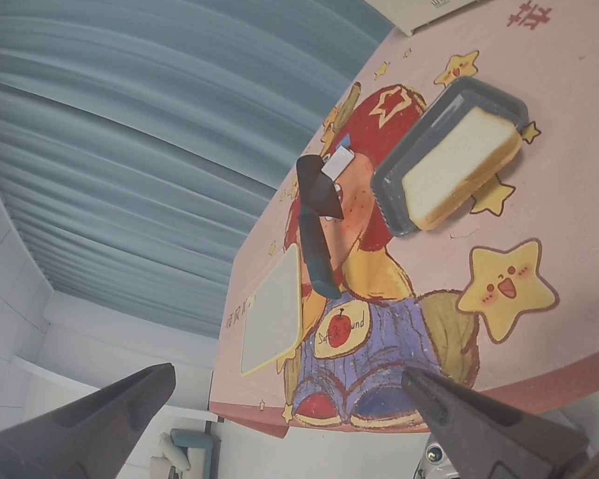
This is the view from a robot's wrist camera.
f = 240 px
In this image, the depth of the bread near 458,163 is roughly 15.5 centimetres.
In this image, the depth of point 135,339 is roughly 292.9 centimetres.
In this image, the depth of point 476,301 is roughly 13.6 centimetres.
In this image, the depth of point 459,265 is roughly 15.6 centimetres.
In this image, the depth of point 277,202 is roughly 66.5 centimetres.
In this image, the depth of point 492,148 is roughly 12.7 centimetres.
